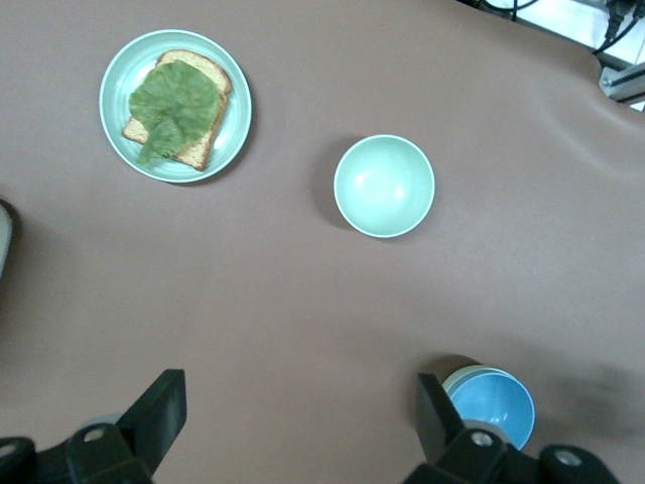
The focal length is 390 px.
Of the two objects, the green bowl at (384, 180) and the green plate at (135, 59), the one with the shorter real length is the green bowl.
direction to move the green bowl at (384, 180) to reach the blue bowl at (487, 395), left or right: right
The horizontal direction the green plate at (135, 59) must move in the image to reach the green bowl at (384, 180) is right.
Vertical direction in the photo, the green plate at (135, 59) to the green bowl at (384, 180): down.
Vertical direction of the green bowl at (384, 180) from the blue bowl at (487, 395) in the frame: up
